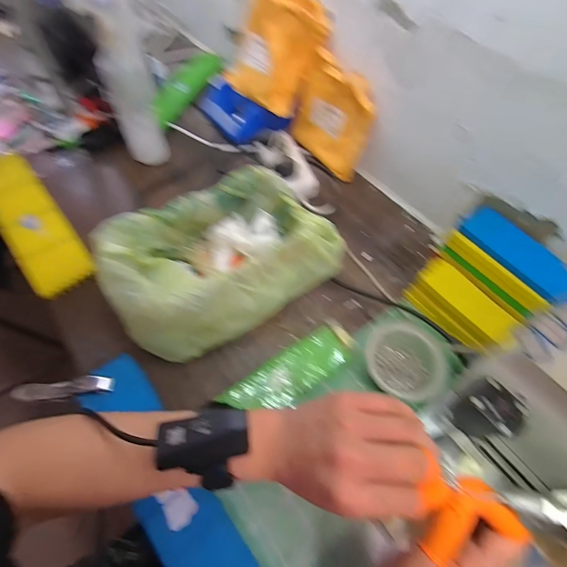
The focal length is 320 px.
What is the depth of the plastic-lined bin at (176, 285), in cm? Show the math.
Opposite edges: (120, 321), (330, 221)
Actual size ≈ 32.4 cm
Size in the image = √((330 - 120)² + (321 - 221)²) = 233 px
Depth = focal length × actual size / size in the image = 320 × 32.4 / 233 = 44.5 cm
